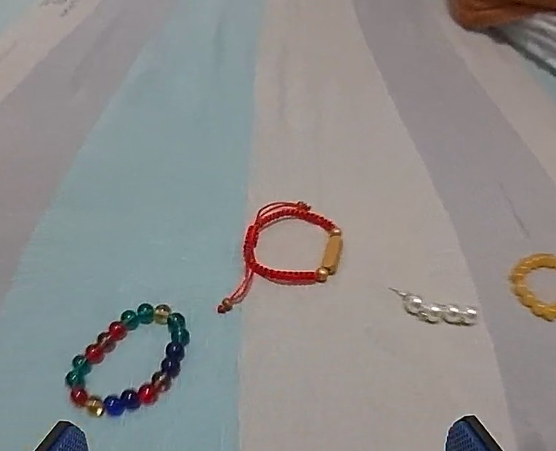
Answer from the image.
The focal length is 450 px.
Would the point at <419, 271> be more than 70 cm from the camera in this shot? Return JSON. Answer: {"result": false}
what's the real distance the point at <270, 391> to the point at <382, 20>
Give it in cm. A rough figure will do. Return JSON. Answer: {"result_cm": 64}
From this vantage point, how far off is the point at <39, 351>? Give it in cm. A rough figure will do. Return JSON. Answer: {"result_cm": 21}
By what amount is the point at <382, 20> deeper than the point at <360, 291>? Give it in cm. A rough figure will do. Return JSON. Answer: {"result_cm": 40}
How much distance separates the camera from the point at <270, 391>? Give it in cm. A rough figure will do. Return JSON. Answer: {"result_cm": 21}
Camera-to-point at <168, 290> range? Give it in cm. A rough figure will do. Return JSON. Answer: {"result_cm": 25}
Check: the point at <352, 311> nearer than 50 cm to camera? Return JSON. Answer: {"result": true}
